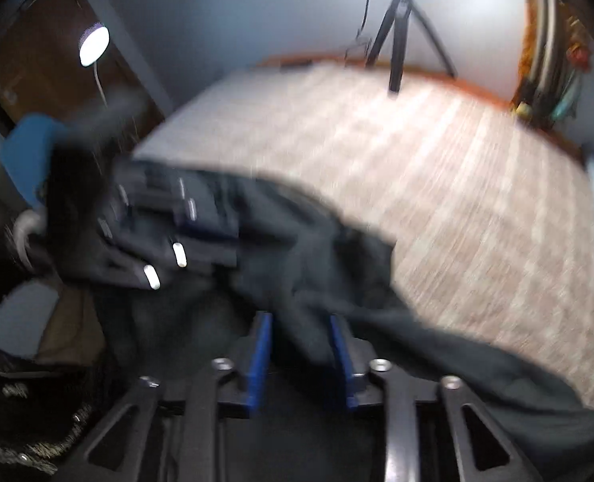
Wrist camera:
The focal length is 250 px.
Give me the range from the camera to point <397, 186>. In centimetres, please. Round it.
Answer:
19 cm
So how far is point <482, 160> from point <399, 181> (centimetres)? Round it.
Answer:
11 cm
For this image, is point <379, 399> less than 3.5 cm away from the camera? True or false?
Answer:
False
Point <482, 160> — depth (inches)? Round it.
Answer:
7 in
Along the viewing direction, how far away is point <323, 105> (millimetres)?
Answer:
290 mm
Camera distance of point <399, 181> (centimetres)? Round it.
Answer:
19 cm
